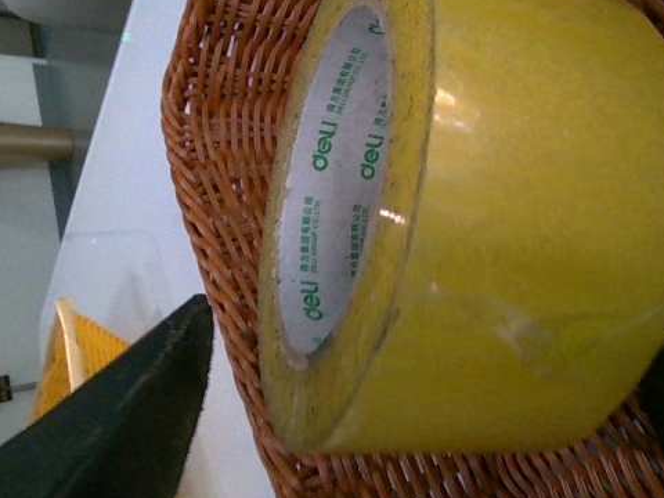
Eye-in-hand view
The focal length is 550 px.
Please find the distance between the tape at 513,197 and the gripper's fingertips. 3.9 centimeters
